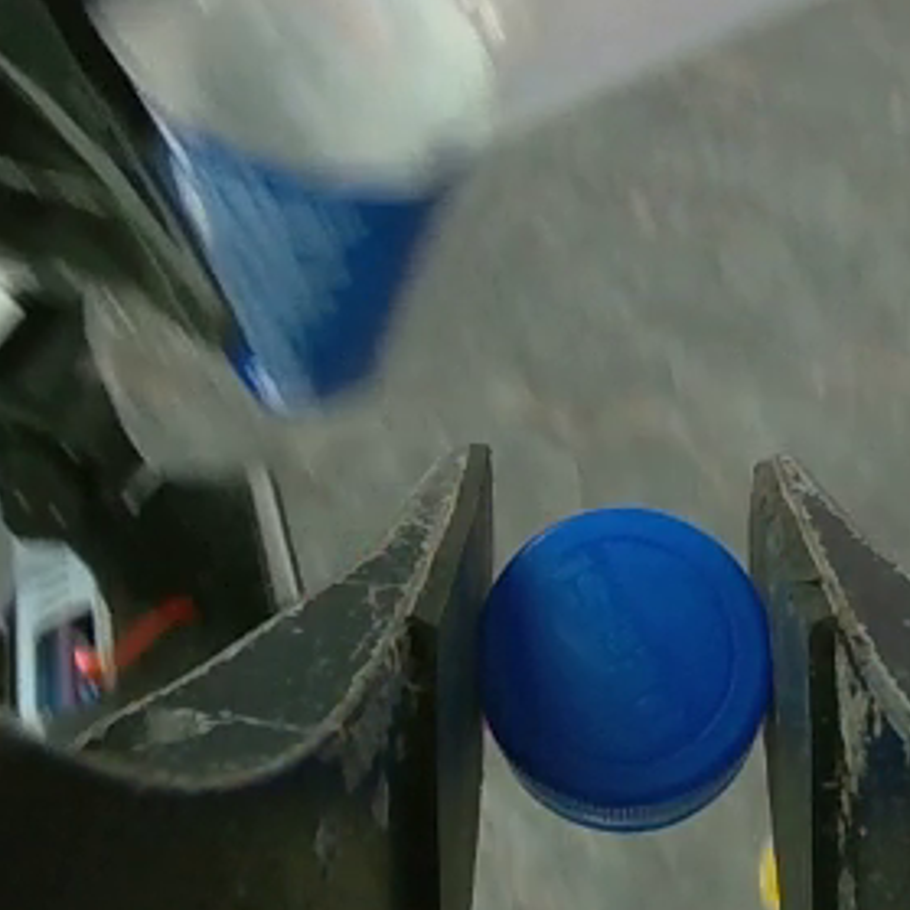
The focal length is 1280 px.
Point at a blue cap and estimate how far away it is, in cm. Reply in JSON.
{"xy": [624, 621], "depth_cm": 12.6}
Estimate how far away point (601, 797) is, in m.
0.12
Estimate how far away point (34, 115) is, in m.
0.25
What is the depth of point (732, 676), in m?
0.12
